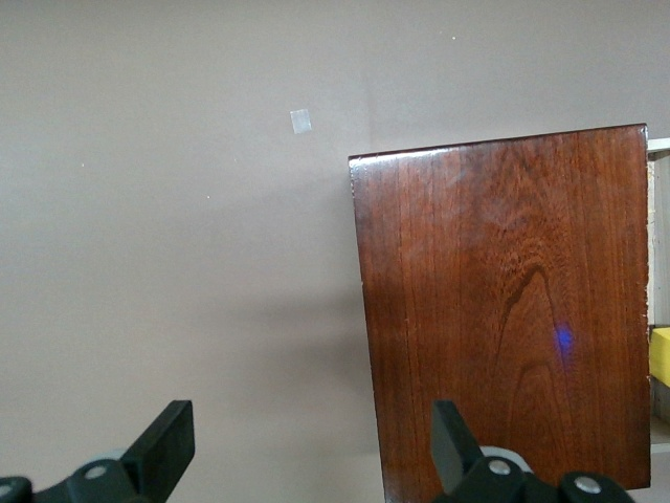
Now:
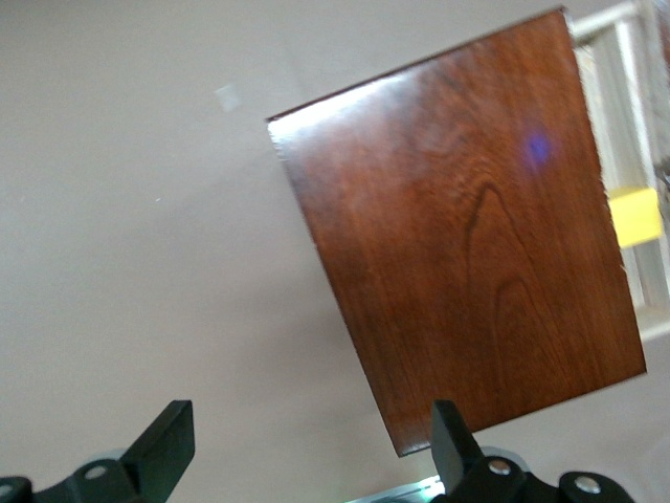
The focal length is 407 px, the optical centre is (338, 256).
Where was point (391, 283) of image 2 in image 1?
[424, 337]
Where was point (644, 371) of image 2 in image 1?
[648, 486]
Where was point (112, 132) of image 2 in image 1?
[184, 125]
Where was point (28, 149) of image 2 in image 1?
[102, 121]
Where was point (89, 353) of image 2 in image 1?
[99, 326]
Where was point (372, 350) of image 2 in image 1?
[389, 396]
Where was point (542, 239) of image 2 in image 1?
[577, 331]
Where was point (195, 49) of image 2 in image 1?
[282, 70]
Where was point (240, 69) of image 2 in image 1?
[318, 98]
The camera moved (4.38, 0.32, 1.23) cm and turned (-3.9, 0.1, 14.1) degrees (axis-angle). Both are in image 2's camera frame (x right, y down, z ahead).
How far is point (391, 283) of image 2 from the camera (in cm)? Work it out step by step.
In image 1: (424, 337)
Lens distortion: small
Without the rotation = (424, 337) rotated by (3.9, -0.1, -14.1) degrees = (436, 286)
Disparity in x = 436 − 391 = 45 px
Pixels from centre = 436 − 338 = 98 px
Depth = (focal length × move right − pixels from centre × move ahead) ÷ disparity = (407 × 4.38 − 98 × 1.23) ÷ 45 = (1782.66 − 120.54) ÷ 45 = 1662.12 ÷ 45 = 36.9 cm
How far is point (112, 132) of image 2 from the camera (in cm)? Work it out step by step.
In image 1: (184, 125)
Lens distortion: small
Without the rotation = (184, 125) rotated by (3.9, -0.1, -14.1) degrees = (149, 137)
Disparity in x = 149 − 112 = 37 px
Pixels from centre = 149 − 338 = -189 px
Depth = (focal length × move right − pixels from centre × move ahead) ÷ disparity = (407 × 4.38 − (-189) × 1.23) ÷ 37 = (1782.66 − (-232.47)) ÷ 37 = 2015.13 ÷ 37 = 54.5 cm
